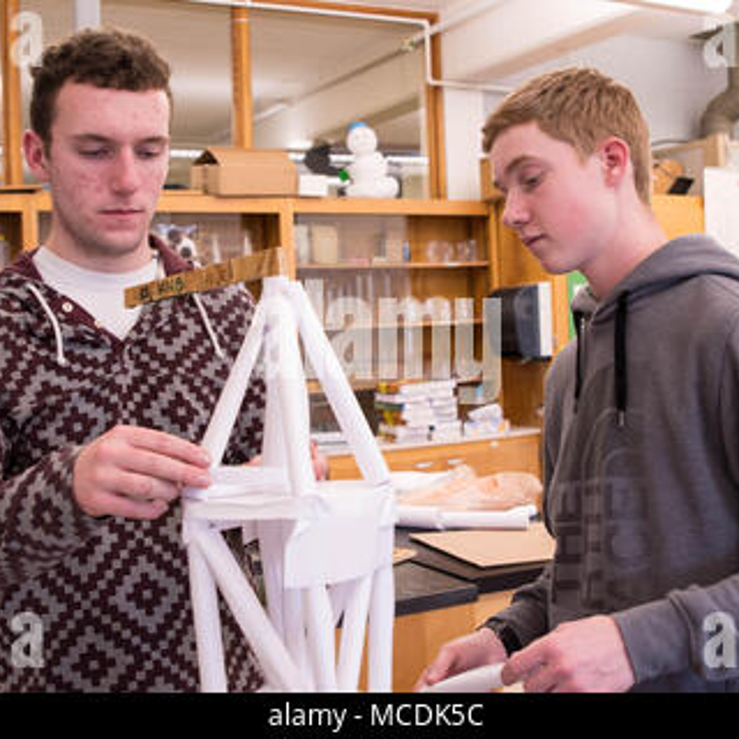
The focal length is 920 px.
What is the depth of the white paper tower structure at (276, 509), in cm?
83.3
